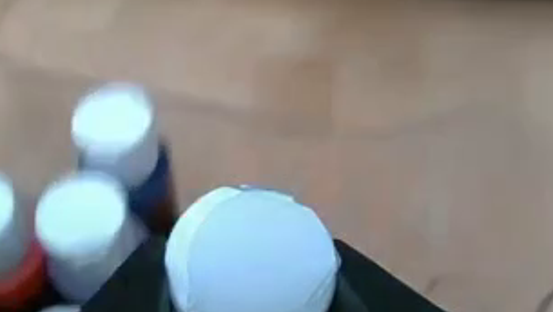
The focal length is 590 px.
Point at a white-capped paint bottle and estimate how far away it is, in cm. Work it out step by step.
Location: (249, 271)
Edge pixels: (166, 268), (331, 290)
Apparent size = √((331 - 166)² + (290 - 268)²) = 166 px
Actual size ≈ 2.5 cm
Depth = focal length × actual size / apparent size = 590 × 2.5 / 166 = 8.9 cm
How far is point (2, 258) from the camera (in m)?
0.175
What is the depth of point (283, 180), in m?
0.288
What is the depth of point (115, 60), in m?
0.342
